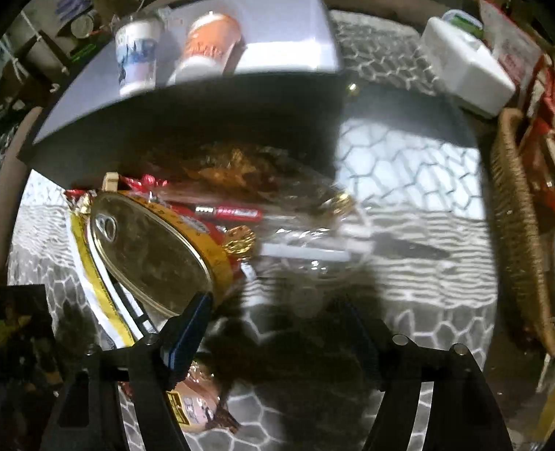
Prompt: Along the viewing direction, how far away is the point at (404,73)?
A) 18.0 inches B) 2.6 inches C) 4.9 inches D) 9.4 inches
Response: D

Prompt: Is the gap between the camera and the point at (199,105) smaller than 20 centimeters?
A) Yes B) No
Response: A

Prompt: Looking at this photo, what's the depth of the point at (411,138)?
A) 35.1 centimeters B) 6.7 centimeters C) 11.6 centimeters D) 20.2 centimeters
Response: D

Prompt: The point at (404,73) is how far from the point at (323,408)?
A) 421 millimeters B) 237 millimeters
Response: A

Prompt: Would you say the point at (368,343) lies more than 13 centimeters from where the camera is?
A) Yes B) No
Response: B

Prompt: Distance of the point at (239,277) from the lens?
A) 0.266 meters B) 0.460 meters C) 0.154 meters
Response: C

